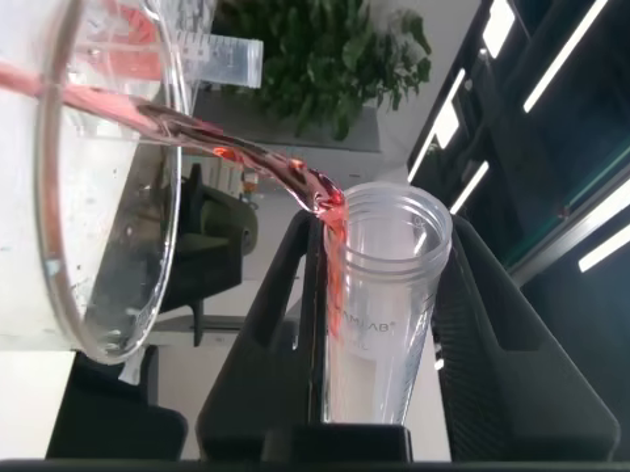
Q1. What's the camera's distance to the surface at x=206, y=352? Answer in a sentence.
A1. Along the camera's viewing axis, the surface at x=206, y=352 is 3.0 metres out.

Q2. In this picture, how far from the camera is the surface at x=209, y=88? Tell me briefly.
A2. The depth of the surface at x=209, y=88 is 3.4 metres.

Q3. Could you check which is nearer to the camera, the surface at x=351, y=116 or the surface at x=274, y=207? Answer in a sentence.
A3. Out of the surface at x=351, y=116 and the surface at x=274, y=207, closest to the camera is the surface at x=351, y=116.

